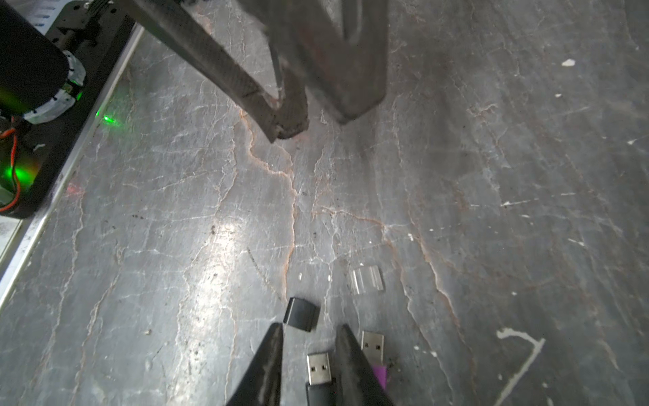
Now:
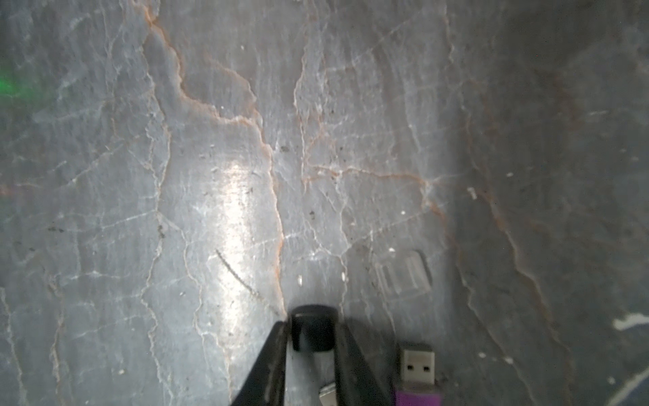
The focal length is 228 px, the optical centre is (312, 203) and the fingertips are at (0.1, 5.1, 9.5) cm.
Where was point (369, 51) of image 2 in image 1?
[358, 153]
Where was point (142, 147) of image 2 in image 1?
[217, 177]
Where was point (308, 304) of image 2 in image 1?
[303, 294]
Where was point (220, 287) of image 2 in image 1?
[244, 274]
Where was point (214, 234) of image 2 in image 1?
[248, 237]
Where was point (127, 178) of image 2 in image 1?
[200, 193]
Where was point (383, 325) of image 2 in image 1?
[351, 317]
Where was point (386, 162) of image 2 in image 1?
[362, 211]
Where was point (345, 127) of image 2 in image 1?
[341, 188]
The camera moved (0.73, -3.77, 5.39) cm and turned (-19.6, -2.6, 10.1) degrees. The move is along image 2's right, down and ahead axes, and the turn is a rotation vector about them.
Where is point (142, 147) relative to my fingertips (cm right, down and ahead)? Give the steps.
Same point in image 1: (217, 177)
Lens distortion: small
Corrected for the turn = (217, 177) rotated by (19.6, 2.6, -10.1) degrees = (211, 112)
Shift in x = 211 - 142 = 69 px
Pixels from centre = 211 - 312 = -101 px
Depth = (focal length * move right - pixels from centre * move ahead) / shift = (228 * 0.73 - (-101) * 5.39) / 69 = (166.44 - (-544.39)) / 69 = 710.83 / 69 = 10.3 cm
Right of the camera = (x - centre x) * depth / focal length = (142 - 312) * 10.3 / 228 = -7.7 cm
Down from the camera = (y - centre y) * depth / focal length = (147 - 203) * 10.3 / 228 = -2.5 cm
From the fingertips = (right, down, depth) - fingertips = (-7.7, -2.5, 10.3) - (0.1, 5.1, 9.5) = (-7.8, -7.6, 0.8) cm
If I closed now, would that point be between the fingertips? no
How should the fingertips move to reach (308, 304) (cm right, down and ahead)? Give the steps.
Same point in image 1: (303, 294)
Lens distortion: small
Corrected for the turn = (303, 294) rotated by (19.6, 2.6, -10.1) degrees = (322, 211)
Shift in y = 211 - 304 = -93 px
Pixels from centre = 211 - 203 = 8 px
Depth = (focal length * move down - pixels from centre * move ahead) / shift = (228 * (-3.77) - 8 * 5.39) / (-93) = (-859.56 - 43.12) / (-93) = -902.68 / (-93) = 9.7 cm
Right of the camera ≈ -0.2 cm
Down from the camera ≈ 4.0 cm
From the fingertips = (right, down, depth) - fingertips = (-0.2, 4.0, 9.7) - (0.1, 5.1, 9.5) = (-0.3, -1.1, 0.2) cm
If I closed now, would that point be between the fingertips? maybe
